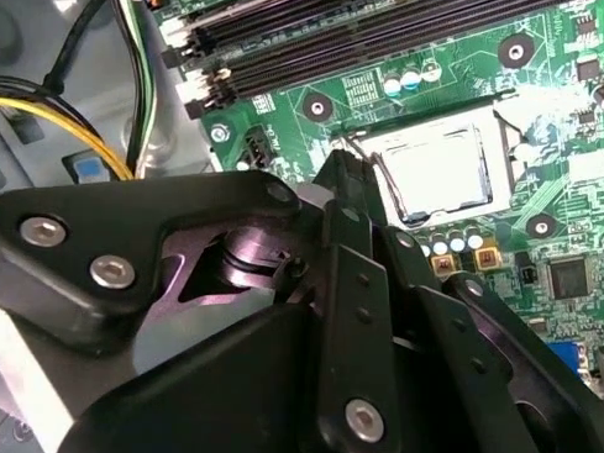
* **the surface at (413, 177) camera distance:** 20 centimeters
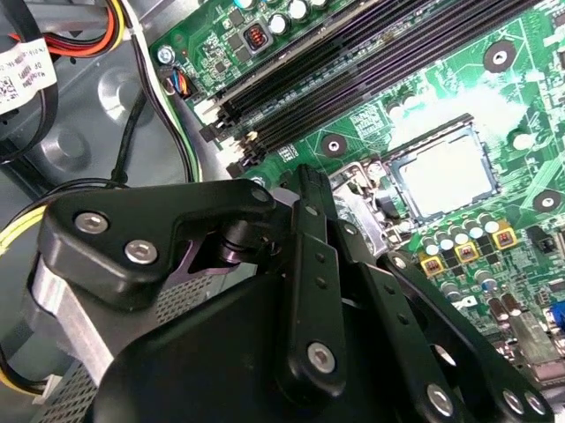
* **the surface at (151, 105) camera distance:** 18 centimeters
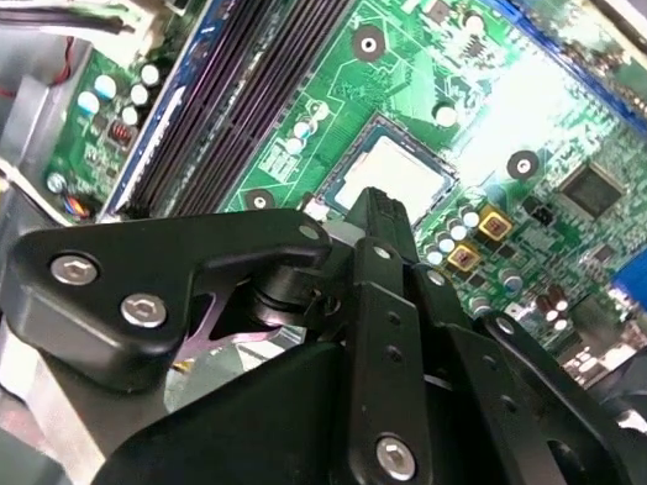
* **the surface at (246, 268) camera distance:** 10 centimeters
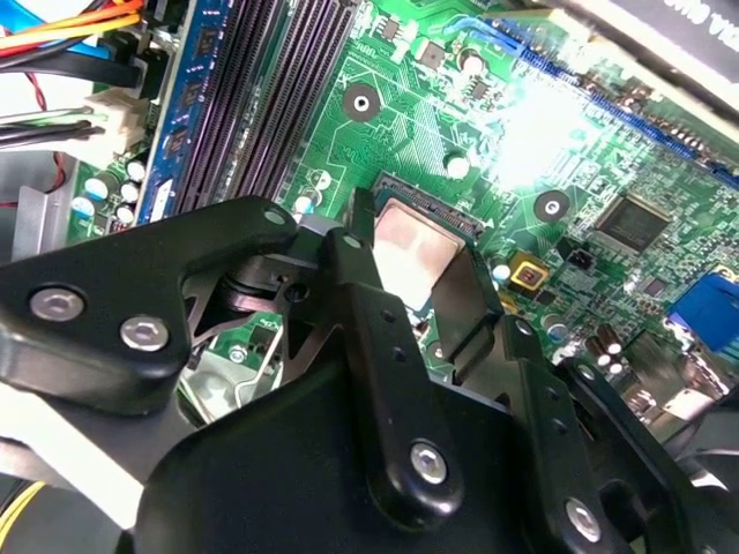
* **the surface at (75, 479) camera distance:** 6 centimeters
